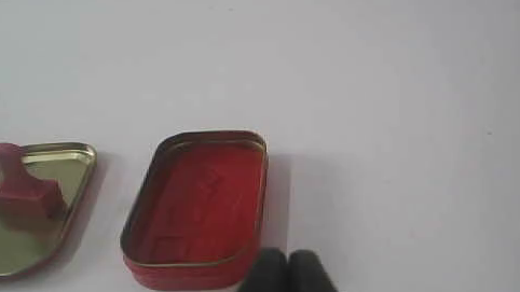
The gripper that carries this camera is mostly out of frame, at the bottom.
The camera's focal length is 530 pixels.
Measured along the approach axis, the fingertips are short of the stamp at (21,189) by 0.25 meters.
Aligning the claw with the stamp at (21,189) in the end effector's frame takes 0.19 meters to the left and 0.09 meters down.
